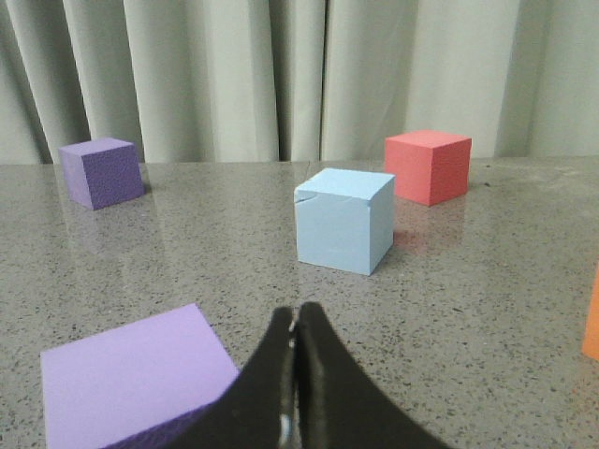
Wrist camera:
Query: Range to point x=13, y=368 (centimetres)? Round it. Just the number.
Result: 26
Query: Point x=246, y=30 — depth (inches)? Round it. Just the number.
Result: 23
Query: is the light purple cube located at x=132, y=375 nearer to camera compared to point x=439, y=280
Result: yep
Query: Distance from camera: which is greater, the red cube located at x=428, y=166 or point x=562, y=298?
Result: red cube located at x=428, y=166
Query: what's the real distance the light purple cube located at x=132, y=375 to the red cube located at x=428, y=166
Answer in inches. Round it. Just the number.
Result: 14
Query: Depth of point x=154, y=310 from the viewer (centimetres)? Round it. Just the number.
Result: 31
